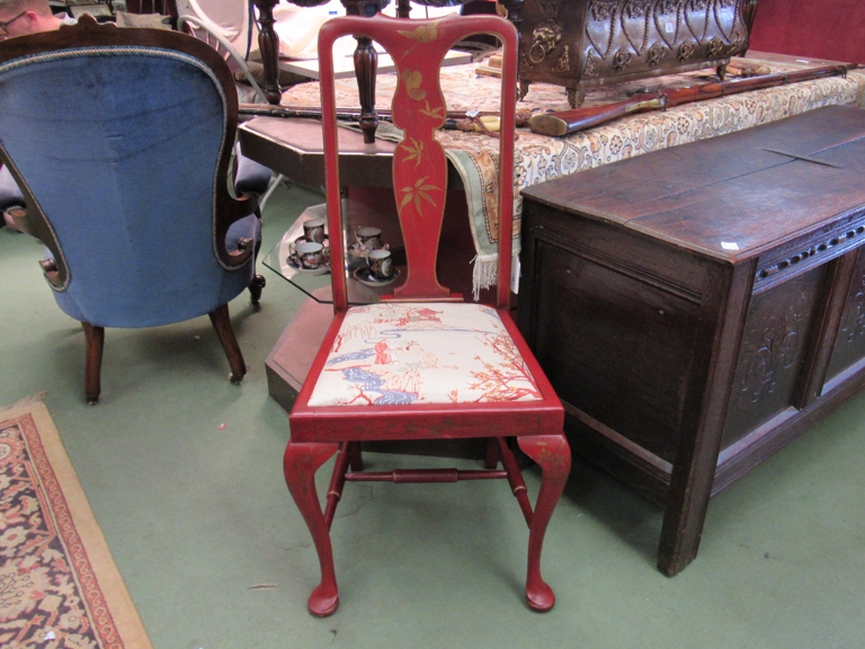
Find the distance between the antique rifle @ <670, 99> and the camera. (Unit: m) Approx. 2.52 m
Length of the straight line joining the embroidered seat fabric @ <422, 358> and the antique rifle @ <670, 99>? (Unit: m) Approx. 1.24 m
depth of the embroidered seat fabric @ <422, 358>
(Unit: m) Approx. 1.82 m
